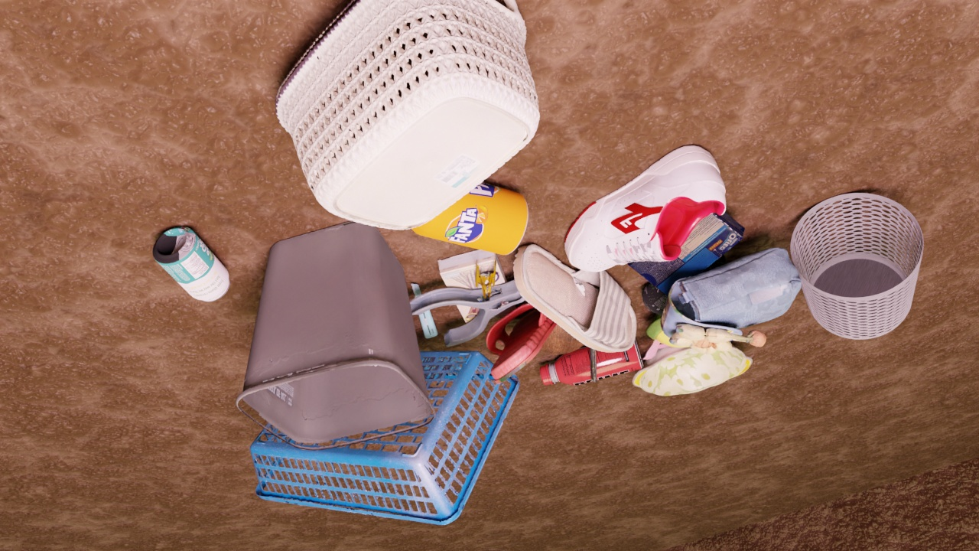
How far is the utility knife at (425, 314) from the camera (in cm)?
106.5
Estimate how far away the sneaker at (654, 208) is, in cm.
89.5
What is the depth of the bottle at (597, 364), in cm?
123.4
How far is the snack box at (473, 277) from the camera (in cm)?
102.1
